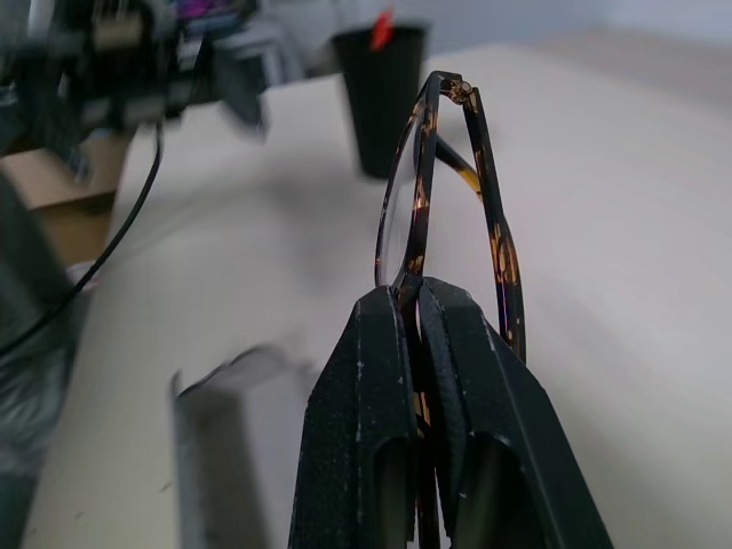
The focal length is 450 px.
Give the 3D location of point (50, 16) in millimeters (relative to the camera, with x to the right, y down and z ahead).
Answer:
(-134, -109, 190)

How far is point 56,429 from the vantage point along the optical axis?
235 mm

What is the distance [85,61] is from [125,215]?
0.23 meters

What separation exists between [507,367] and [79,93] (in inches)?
8.57

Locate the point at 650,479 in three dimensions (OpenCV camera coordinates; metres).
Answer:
(0.111, 0.081, 0.173)

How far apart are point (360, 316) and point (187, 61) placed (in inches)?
7.55

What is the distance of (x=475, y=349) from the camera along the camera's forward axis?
6.7 centimetres

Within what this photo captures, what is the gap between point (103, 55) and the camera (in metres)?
0.20

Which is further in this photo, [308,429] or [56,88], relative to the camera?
[56,88]

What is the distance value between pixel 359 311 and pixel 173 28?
19.4 cm

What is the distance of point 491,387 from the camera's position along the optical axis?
62 mm

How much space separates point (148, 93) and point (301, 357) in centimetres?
15.1

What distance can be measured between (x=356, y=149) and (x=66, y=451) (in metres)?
0.29

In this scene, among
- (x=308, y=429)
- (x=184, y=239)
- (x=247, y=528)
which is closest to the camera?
(x=308, y=429)

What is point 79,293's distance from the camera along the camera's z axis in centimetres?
32.8

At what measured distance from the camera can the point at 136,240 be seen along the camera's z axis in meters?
0.36

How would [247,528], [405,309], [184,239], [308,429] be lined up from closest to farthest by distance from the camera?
[308,429] < [405,309] < [247,528] < [184,239]

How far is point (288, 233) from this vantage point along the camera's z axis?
0.34 m

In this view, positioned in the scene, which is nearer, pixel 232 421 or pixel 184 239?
pixel 232 421

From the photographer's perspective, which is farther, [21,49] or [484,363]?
[21,49]

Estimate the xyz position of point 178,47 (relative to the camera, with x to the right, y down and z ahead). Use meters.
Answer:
(-0.086, -0.105, 0.208)

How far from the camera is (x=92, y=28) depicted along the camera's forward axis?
0.19 metres

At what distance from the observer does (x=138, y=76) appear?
0.21m
